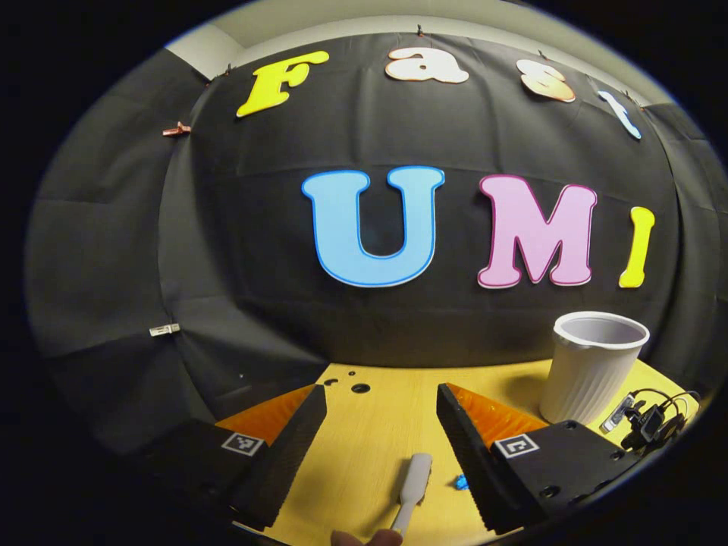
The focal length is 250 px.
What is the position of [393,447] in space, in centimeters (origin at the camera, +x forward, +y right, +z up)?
(34.6, 4.8, -37.8)

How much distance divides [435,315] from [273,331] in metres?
0.45

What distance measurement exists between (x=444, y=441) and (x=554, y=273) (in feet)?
1.67

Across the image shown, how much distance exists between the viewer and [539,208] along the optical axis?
434 millimetres

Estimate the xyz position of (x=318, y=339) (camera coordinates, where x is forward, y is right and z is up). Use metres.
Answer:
(0.634, -0.126, -0.205)

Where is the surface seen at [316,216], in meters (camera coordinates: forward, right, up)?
(0.533, -0.109, 0.146)

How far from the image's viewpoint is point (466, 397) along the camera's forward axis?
10.8 centimetres

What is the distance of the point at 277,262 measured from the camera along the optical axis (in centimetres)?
58.1

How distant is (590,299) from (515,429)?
679 mm

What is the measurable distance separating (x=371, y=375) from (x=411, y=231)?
453mm

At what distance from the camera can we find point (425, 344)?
0.59m

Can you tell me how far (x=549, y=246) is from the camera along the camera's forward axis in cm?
45.2

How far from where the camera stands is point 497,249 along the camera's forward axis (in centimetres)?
48.6

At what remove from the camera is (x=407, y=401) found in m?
0.50

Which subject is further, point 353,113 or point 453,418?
point 353,113

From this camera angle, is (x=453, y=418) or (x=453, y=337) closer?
(x=453, y=418)

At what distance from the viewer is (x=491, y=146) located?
42.0cm

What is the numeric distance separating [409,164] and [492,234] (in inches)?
9.98

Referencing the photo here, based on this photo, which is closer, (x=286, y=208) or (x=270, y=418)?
(x=270, y=418)

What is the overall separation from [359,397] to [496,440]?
54.3 cm

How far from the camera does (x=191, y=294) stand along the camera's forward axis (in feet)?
1.87
